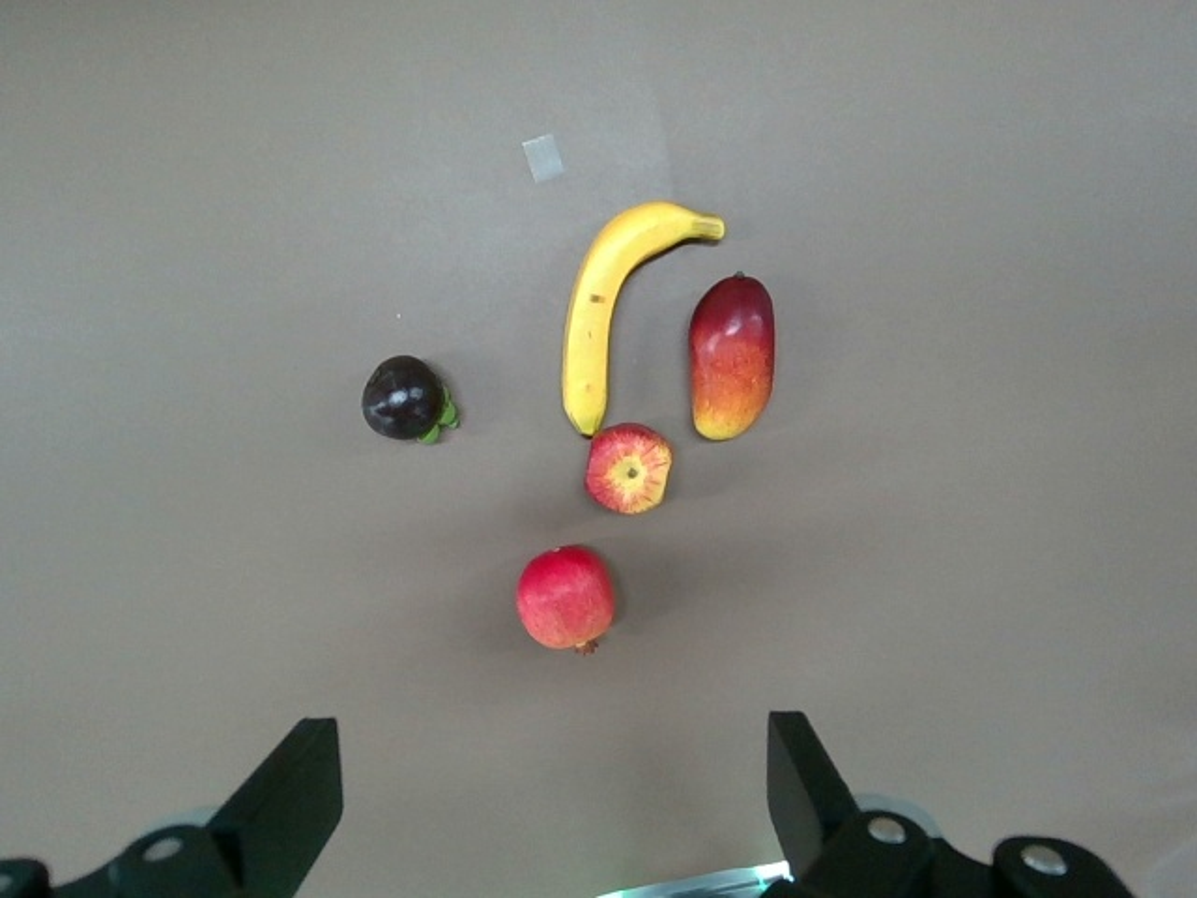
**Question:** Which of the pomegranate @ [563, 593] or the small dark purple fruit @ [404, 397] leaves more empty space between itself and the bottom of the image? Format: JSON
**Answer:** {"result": "the small dark purple fruit"}

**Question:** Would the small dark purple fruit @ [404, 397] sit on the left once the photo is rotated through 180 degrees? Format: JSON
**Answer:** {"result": "no"}

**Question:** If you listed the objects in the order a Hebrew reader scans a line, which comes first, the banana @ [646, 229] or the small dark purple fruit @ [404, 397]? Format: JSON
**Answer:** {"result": "the banana"}

